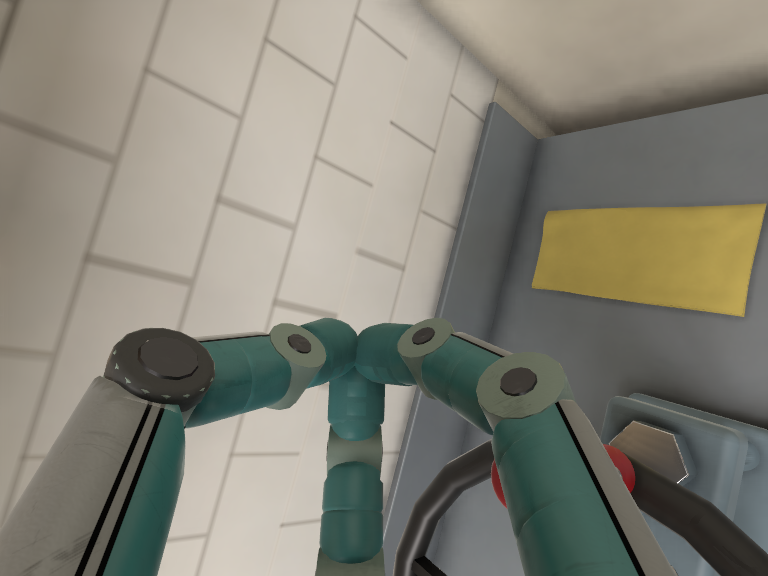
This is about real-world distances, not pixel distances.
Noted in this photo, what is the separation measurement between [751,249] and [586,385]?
0.20 m

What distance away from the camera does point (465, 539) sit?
532 mm

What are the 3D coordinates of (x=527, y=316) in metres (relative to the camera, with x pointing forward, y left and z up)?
(0.542, -0.193, -0.038)

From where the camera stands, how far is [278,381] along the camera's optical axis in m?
0.09

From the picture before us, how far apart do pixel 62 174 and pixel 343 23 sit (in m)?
0.29

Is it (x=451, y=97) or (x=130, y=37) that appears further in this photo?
(x=451, y=97)

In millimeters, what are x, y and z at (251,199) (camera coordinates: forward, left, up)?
(366, 120, 80)

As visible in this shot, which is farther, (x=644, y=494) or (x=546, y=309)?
(x=546, y=309)

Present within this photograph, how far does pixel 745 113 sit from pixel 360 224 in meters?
0.41

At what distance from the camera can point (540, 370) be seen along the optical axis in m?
0.08

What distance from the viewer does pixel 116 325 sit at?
313 mm

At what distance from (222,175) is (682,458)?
0.37 m

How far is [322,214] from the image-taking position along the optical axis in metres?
0.41

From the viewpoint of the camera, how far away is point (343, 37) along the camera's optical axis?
15.88 inches

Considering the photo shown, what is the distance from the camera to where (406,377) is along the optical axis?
111mm

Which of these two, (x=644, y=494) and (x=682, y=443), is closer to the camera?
(x=644, y=494)

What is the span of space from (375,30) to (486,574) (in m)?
0.64

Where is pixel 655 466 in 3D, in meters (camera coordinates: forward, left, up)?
(0.197, -0.132, -0.087)

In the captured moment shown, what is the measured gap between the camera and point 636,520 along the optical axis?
53mm

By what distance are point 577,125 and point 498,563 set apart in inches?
24.04

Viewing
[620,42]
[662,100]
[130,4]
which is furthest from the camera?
[662,100]

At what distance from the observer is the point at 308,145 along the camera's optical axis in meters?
0.39

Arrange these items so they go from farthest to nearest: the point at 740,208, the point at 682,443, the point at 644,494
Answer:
1. the point at 740,208
2. the point at 682,443
3. the point at 644,494
